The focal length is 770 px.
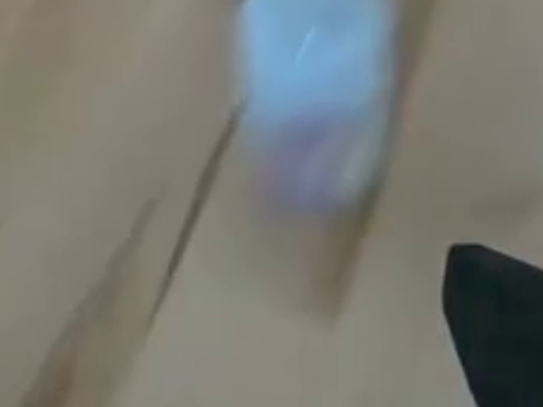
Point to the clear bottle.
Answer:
(320,89)

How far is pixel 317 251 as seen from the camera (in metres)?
0.205

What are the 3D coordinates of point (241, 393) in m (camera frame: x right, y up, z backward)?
(-0.008, -0.045, -0.188)

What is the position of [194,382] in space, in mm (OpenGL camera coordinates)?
(-19, -43, -189)

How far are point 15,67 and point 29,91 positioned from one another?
0.013m

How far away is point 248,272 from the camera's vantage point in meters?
0.203

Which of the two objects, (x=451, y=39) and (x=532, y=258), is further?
(x=451, y=39)

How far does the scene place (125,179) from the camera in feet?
0.718

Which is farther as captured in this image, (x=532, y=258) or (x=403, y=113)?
(x=403, y=113)

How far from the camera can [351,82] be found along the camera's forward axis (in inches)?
7.42

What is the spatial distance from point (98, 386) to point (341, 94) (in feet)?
0.304

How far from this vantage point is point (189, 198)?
0.215 meters

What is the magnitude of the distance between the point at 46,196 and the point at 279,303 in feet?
0.242

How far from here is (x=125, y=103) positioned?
0.233 m

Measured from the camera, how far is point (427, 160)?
217mm

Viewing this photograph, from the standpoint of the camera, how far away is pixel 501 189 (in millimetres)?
212

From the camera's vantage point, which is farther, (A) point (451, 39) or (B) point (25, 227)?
(A) point (451, 39)

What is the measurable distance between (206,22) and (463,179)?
3.69 inches
